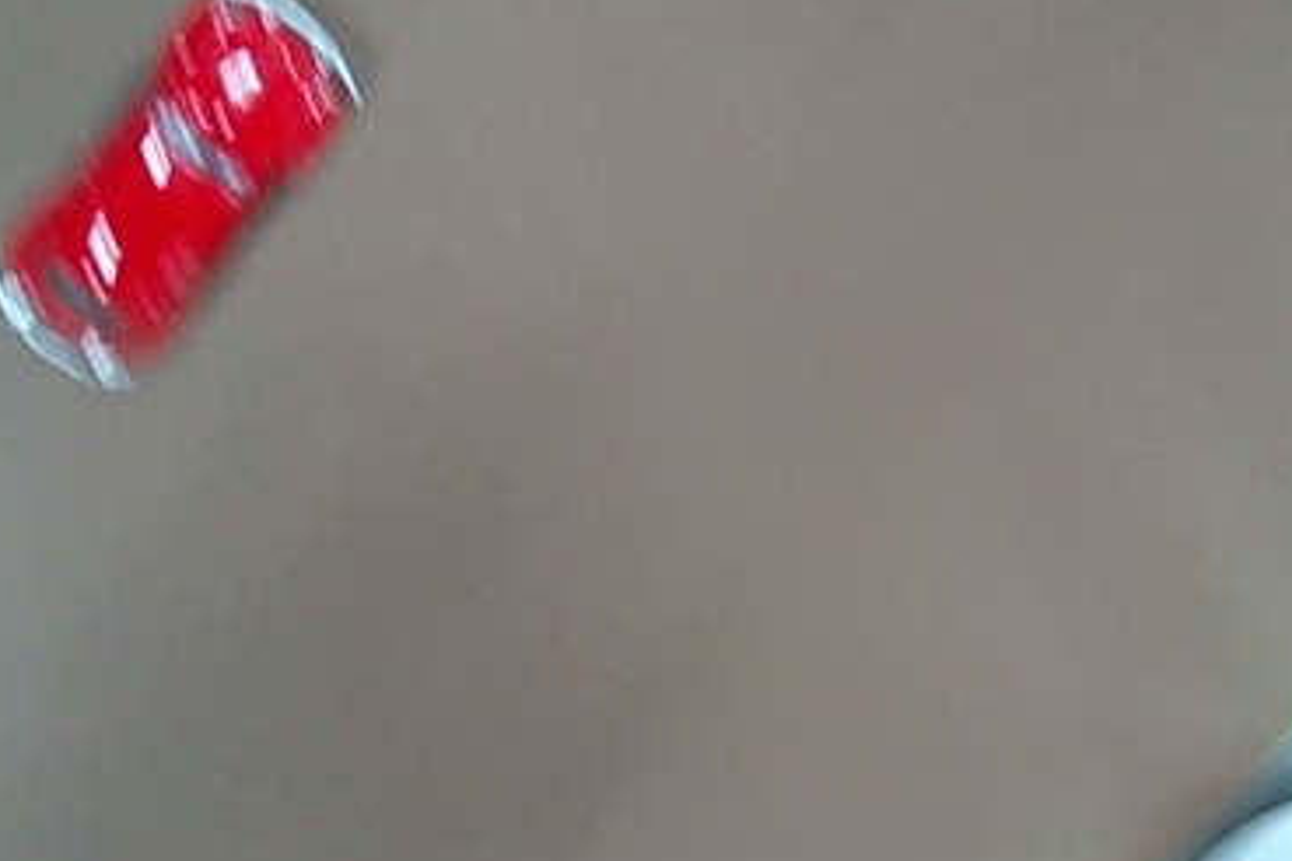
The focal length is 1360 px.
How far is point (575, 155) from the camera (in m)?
0.40
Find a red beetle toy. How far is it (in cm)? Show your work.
Position in the image: (110, 260)
Opposite edges: (38, 352), (307, 15)
Size in the image = sqrt((307 - 38)**2 + (352 - 15)**2) = 431 px
Physical size ~ 12.1 cm
Distance = focal length * physical size / size in the image = 1360 * 12.1 / 431 = 38.2 cm
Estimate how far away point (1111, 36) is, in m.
0.43
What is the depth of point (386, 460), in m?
0.42
